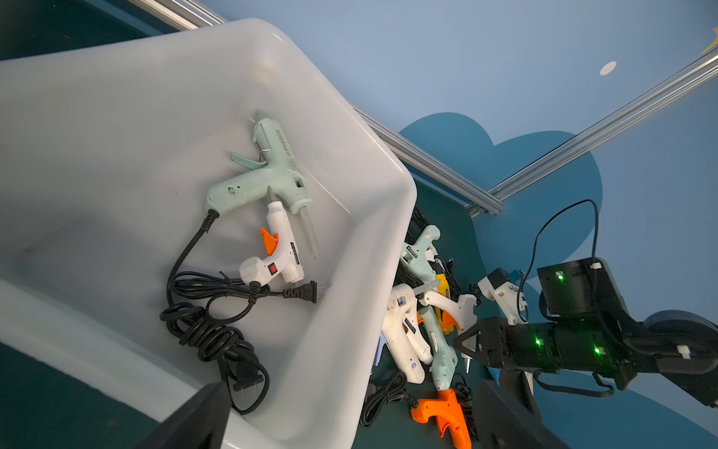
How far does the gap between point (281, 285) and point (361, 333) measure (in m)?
0.134

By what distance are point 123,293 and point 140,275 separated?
0.019m

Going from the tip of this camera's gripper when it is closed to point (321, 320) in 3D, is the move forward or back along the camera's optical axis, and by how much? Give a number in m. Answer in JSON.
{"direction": "forward", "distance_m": 0.211}

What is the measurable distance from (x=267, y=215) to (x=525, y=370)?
40.0 centimetres

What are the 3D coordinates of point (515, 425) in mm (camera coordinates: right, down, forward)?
(45, 48, 71)

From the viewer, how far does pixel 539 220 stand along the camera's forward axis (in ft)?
2.201

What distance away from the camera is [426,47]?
0.426 meters

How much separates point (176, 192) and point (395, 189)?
28.7 cm

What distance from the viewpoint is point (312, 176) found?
1.396 feet

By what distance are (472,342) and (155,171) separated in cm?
47.7

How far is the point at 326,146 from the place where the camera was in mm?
390

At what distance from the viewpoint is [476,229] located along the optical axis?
79.7 cm

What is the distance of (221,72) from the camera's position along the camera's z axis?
283mm

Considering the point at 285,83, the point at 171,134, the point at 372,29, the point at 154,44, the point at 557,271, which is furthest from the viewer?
the point at 372,29

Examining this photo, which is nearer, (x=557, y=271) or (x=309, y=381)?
(x=309, y=381)

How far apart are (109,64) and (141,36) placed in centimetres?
24.8

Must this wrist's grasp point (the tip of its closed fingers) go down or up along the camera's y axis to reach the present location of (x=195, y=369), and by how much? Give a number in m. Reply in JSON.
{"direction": "down", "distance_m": 0.062}

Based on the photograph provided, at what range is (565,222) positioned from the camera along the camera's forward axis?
0.626m

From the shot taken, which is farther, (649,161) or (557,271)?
(649,161)

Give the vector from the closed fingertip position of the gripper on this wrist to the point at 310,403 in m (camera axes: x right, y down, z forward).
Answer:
(-0.038, 0.081, 0.124)

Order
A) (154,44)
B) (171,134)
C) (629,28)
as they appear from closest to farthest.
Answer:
(154,44) < (171,134) < (629,28)

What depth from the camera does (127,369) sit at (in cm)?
12.8

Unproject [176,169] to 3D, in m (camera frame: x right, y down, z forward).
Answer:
(-0.210, -0.080, 0.296)

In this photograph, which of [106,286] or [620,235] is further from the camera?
[620,235]

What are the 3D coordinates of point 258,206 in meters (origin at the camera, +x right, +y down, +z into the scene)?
(-0.131, -0.045, 0.343)

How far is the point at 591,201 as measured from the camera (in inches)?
23.33

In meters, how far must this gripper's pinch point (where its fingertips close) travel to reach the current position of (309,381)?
0.172
